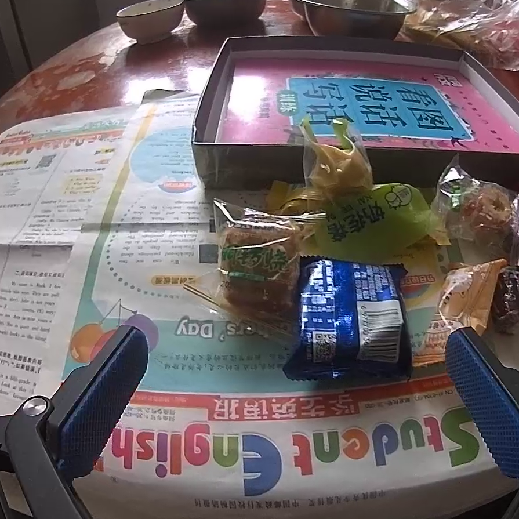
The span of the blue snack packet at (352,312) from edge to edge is 5.0cm.
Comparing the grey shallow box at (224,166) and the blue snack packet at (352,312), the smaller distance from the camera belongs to the blue snack packet.
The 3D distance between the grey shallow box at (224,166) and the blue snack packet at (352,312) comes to 13.0cm.
